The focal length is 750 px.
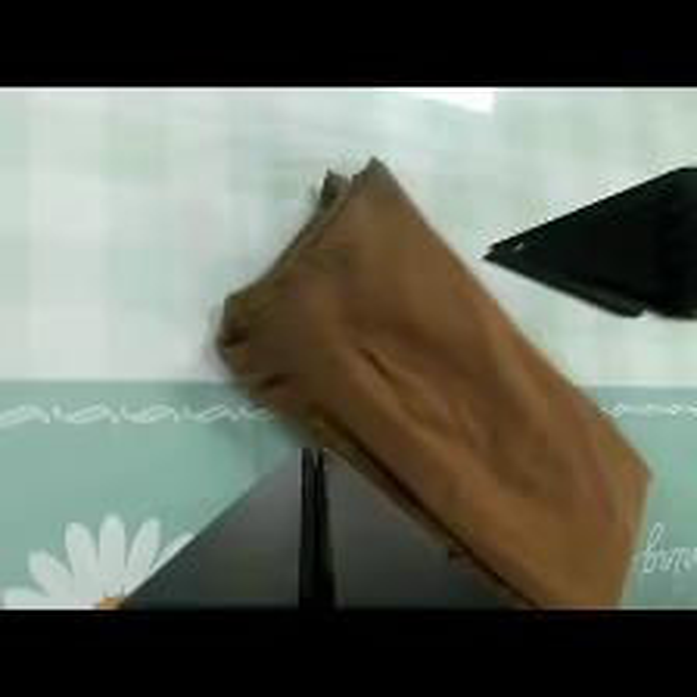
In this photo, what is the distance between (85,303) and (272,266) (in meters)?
0.11

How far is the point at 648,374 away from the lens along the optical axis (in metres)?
0.60

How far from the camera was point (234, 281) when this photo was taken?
43.8 cm

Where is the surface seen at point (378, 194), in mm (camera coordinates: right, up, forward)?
(33, 104, 467)

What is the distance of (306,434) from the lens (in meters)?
0.44

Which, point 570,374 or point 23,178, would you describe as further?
point 570,374

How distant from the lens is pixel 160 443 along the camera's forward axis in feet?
1.30

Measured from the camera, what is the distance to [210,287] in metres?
0.43

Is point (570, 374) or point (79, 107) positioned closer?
point (79, 107)

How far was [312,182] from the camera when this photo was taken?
18.77 inches

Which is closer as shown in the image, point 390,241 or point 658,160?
point 390,241

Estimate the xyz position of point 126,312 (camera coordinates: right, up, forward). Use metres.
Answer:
(-0.107, 0.026, 0.402)

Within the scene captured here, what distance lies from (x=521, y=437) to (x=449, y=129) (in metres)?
0.23

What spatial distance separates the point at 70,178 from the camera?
40.0 centimetres

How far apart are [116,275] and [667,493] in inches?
17.83

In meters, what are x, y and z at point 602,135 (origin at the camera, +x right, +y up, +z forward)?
(0.233, 0.190, 0.629)

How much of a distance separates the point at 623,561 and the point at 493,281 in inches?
8.50

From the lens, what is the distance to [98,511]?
0.37m

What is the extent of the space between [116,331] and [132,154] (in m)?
0.10

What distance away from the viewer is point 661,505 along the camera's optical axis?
23.07 inches

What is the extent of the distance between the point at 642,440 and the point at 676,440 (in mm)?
42
